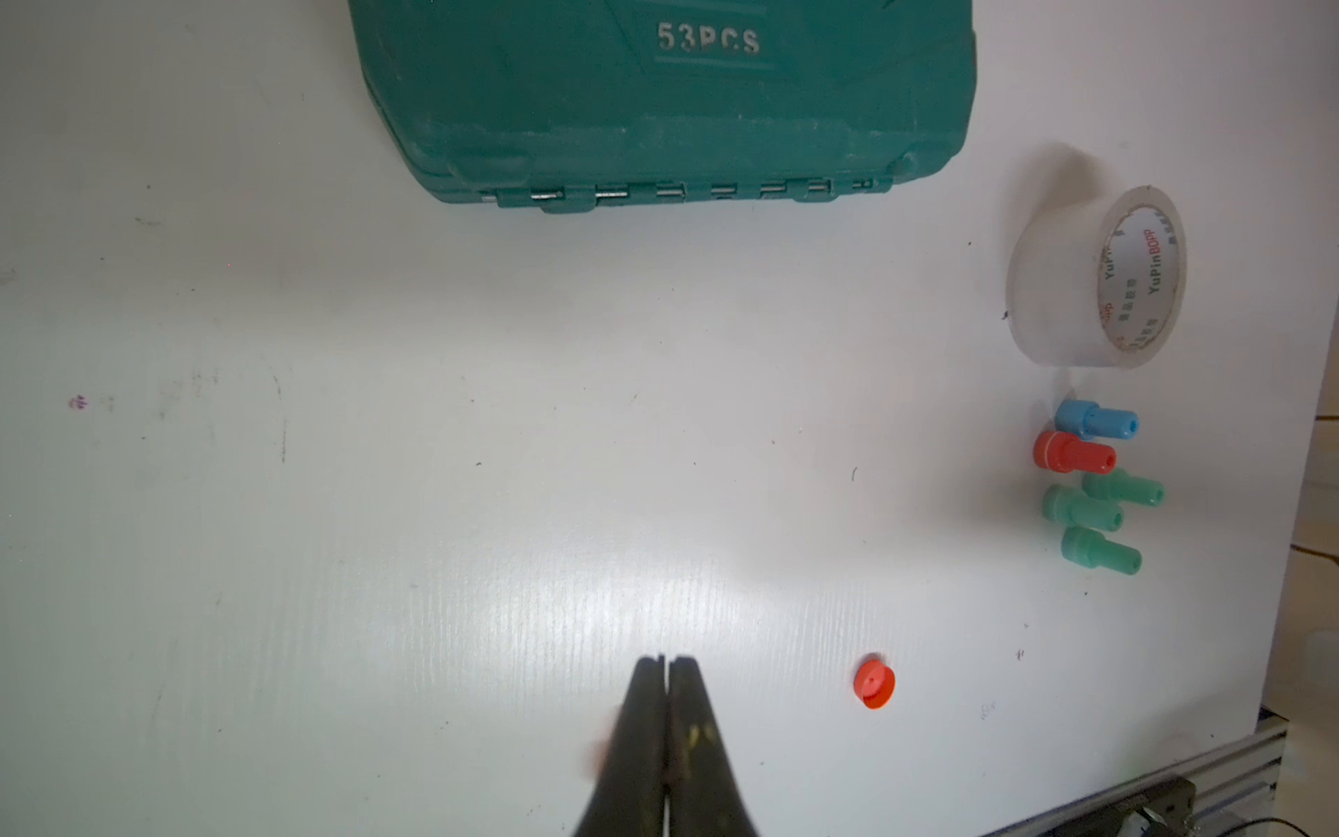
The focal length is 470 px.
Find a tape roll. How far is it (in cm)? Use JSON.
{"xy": [1099, 254], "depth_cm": 26.1}
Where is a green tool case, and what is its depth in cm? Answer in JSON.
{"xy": [560, 106], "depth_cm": 14.9}
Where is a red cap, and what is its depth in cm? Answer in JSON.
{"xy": [1062, 451], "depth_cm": 31.4}
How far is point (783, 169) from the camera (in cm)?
19.5
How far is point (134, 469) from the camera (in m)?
0.164
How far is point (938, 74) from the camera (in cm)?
19.8
